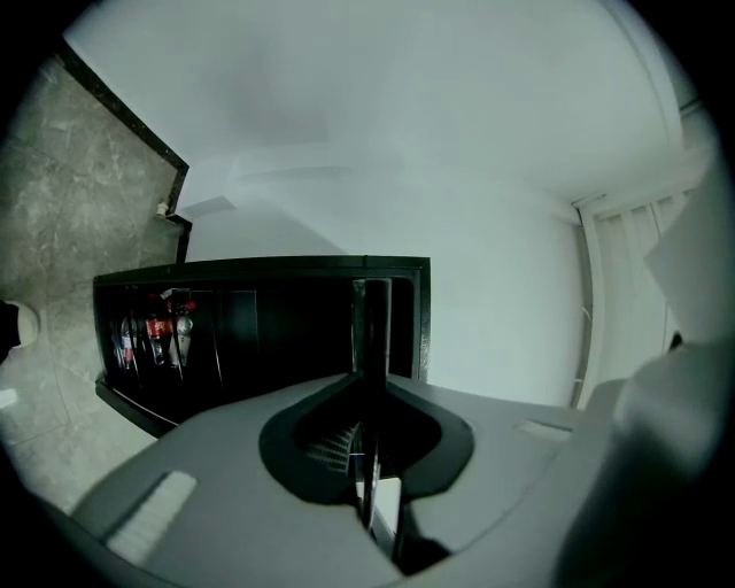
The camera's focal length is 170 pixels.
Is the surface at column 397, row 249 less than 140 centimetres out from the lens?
Yes
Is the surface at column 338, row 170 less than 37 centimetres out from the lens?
No
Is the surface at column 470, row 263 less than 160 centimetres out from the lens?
Yes
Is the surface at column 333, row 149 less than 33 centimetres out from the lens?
No
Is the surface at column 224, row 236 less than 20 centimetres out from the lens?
No
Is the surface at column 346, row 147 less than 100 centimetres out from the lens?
Yes
